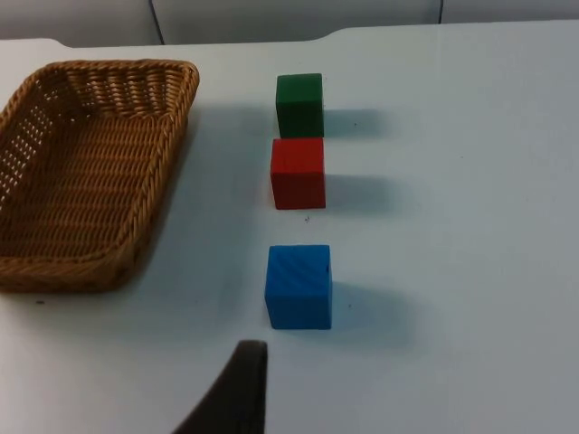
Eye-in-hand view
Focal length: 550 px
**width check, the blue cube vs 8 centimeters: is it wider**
no

